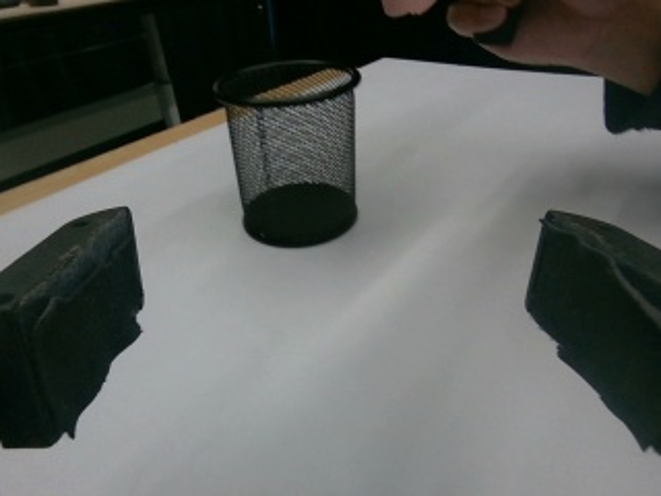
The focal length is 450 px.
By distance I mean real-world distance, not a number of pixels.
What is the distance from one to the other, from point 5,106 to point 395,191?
1620 millimetres

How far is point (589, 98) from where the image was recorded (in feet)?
1.67

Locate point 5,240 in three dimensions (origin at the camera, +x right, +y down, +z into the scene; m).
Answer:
(-0.247, -0.006, 0.324)

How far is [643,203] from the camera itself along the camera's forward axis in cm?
32.6

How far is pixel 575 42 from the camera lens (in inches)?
10.67

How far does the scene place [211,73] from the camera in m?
2.29

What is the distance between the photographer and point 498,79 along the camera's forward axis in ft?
1.91

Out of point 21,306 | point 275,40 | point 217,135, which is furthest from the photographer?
point 275,40

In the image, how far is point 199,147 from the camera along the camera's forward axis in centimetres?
45.6

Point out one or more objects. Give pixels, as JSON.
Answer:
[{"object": "mesh cup", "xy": [294, 151]}]

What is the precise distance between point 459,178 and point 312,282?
6.72 inches

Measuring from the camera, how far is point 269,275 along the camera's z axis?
0.28m

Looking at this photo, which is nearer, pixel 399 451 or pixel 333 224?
pixel 399 451

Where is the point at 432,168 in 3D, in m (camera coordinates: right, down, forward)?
(0.086, -0.067, 0.386)

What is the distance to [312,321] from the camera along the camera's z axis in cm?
24.1

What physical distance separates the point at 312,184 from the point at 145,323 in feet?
0.42

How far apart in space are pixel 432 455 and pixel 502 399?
43mm

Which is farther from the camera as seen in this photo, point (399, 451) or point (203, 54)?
point (203, 54)
